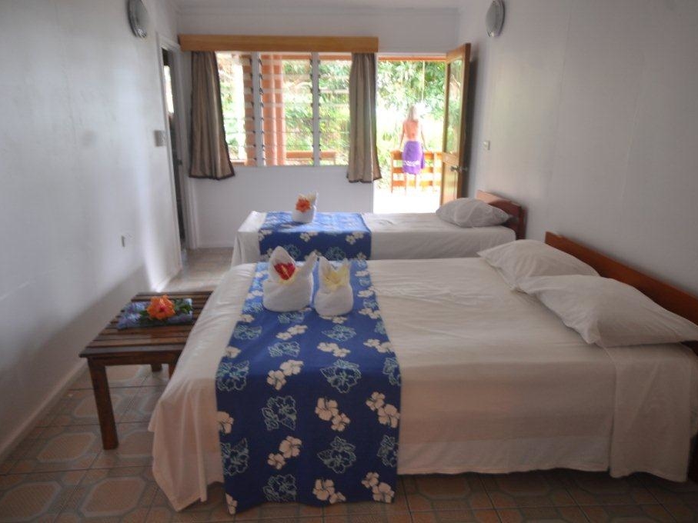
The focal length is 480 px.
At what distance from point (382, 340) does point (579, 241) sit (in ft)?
4.91

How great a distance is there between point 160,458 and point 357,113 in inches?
166

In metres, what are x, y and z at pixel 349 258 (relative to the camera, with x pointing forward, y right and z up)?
(3.40, 0.00, 0.02)

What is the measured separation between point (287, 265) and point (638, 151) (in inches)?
66.8

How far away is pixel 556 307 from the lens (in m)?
2.02

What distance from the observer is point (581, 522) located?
1.69m

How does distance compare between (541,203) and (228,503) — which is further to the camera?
(541,203)

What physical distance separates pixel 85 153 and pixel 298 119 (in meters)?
2.83

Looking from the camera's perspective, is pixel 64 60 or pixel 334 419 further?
pixel 64 60

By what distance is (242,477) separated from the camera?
1.69 metres

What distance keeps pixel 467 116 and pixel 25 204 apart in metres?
3.61

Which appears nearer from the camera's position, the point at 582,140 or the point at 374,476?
the point at 374,476

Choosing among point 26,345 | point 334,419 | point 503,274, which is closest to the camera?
point 334,419

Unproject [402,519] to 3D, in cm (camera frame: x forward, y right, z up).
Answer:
(170, 19, -92)

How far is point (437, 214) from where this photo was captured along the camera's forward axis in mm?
3951

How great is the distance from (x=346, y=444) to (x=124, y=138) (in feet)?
8.83

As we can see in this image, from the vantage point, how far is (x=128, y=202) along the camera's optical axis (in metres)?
3.37

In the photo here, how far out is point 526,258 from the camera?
2.51 meters

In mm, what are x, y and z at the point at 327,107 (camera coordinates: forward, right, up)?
(5201, -235, 1680)

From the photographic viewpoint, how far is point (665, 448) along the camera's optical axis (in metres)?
1.78

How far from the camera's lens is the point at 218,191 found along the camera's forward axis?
521 cm

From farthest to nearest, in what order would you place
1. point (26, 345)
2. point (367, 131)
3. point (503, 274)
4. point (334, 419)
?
point (367, 131), point (503, 274), point (26, 345), point (334, 419)

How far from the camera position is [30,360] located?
2215mm
